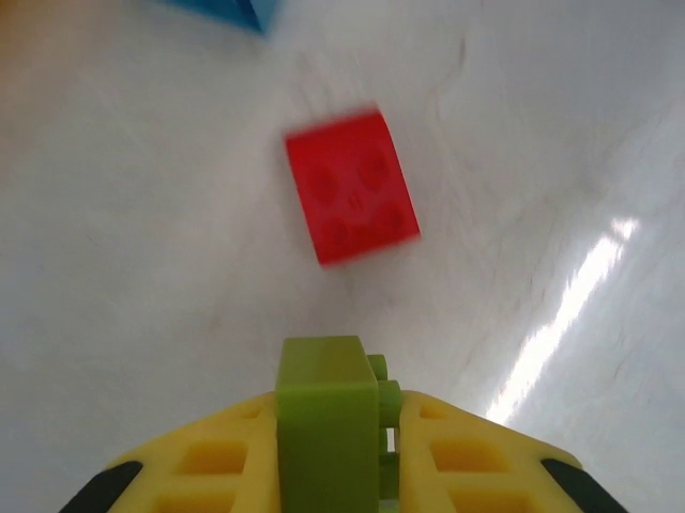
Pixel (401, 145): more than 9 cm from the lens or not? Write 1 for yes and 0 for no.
1

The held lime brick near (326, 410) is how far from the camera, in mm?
Roughly 75 mm from the viewpoint.

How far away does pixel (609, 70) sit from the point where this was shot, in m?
Estimated at 0.141 m.

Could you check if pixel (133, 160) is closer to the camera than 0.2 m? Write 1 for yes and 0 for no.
1

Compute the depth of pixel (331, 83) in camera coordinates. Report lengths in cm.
About 14.5 cm.

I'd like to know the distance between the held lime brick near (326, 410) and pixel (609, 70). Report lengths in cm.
Estimated: 14.7 cm.

